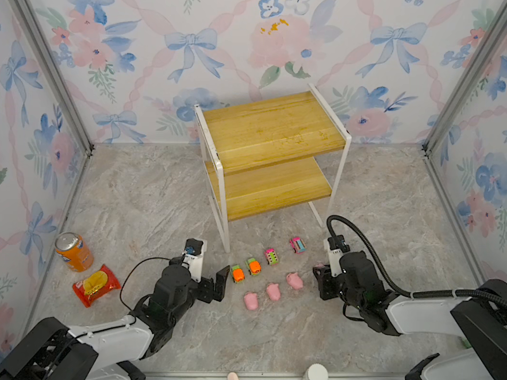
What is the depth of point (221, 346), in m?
0.83
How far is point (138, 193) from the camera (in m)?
1.11
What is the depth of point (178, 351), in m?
0.82
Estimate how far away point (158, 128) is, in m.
1.21
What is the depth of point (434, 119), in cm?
117.6
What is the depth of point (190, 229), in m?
1.02
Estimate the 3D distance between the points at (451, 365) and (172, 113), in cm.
96.1
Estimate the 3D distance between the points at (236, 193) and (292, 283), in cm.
27.1
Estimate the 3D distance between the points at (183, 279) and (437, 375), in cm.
47.6
